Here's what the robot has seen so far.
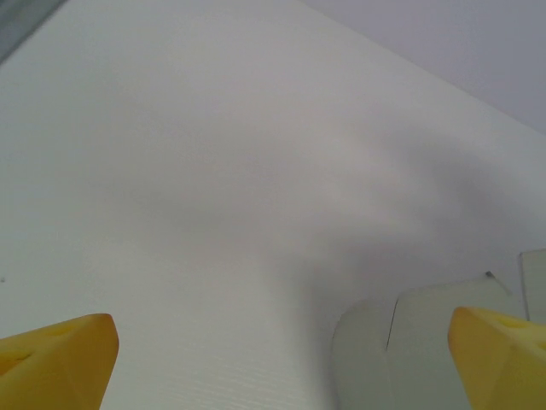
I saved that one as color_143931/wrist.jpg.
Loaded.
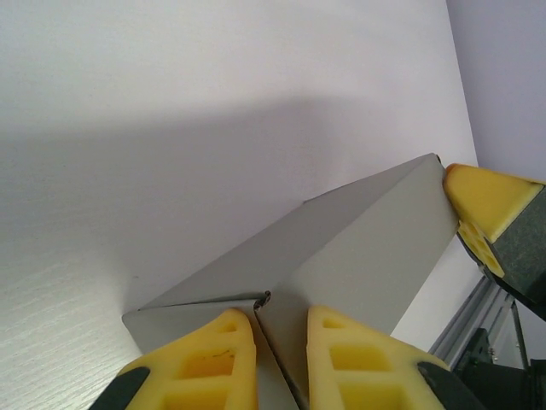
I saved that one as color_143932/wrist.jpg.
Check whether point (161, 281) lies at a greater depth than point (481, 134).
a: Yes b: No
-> b
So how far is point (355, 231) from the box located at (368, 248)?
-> 0.9 centimeters.
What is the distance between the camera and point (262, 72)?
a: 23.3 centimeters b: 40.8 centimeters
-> a
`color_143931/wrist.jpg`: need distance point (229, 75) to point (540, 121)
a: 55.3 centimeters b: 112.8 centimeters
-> a
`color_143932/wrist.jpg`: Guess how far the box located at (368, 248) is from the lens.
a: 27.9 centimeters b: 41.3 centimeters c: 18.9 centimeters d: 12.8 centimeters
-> d
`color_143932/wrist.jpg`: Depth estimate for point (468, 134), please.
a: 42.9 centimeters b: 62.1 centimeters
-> b
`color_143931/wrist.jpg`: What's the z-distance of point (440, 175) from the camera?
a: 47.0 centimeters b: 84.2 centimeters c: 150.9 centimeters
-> a
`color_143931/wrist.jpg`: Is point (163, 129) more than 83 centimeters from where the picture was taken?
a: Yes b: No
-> b
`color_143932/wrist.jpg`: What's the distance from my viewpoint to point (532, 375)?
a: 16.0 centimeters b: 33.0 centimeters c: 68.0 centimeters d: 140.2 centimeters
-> b
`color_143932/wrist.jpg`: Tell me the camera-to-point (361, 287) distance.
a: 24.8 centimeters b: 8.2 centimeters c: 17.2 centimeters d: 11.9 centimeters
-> d
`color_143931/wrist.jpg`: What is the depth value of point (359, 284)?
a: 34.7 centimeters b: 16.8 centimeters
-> a
